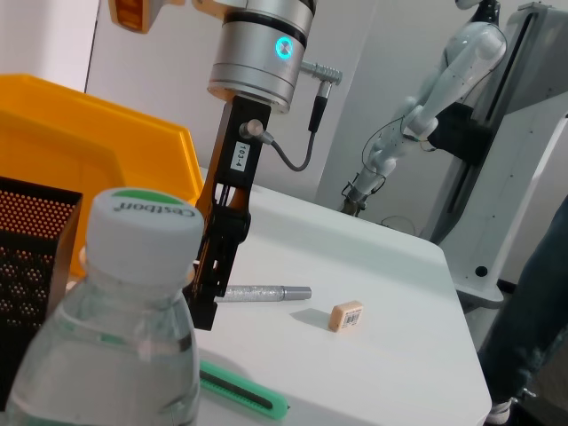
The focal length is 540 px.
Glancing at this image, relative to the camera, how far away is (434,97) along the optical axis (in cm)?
182.4

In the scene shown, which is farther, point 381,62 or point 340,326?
point 381,62

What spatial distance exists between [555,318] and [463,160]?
784 millimetres

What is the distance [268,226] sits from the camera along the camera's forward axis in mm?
679

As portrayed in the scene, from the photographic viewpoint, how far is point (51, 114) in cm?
54.1

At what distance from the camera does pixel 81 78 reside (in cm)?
84.7

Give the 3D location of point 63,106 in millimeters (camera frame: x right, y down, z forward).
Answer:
(-211, -108, 538)

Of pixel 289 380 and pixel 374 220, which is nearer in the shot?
pixel 289 380

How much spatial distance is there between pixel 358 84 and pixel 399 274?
5.781ft

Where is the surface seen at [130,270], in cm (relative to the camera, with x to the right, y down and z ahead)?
(-3.9, 1.5, 14.5)

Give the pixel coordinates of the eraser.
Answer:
(346, 315)

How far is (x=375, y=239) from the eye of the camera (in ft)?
2.454

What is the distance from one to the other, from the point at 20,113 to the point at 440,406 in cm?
47.2

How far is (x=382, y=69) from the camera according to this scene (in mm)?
2251

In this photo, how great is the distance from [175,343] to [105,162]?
10.52 inches

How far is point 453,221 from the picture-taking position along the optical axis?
2047mm

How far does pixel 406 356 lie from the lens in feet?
1.556

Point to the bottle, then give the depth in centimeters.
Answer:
[123,320], 15.3 centimeters

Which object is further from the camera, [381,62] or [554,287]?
[381,62]
